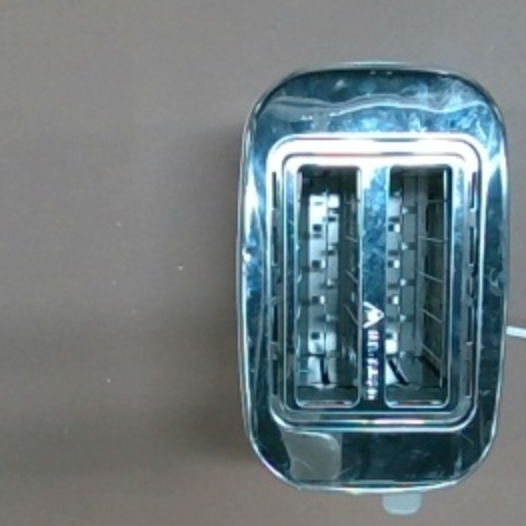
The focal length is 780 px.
length the toaster please
Tell me briefly. -> 24.5 centimetres, roughly.
